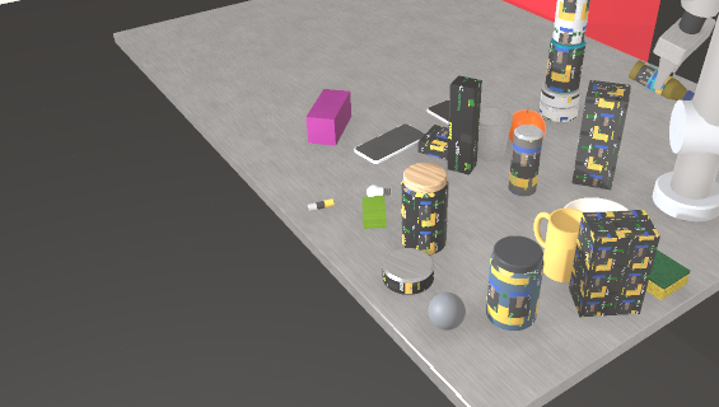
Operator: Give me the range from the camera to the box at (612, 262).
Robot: 3.4 ft
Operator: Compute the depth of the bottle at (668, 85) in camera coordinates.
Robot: 4.9 ft
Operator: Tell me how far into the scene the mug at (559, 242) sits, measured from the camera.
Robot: 3.7 ft
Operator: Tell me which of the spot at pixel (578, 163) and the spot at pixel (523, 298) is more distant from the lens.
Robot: The spot at pixel (578, 163)
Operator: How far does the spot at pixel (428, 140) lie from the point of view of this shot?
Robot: 4.9 ft
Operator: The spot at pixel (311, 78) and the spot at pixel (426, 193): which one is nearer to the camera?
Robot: The spot at pixel (426, 193)
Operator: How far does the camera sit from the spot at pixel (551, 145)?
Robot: 4.9 ft
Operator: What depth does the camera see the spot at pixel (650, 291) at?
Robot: 3.7 ft
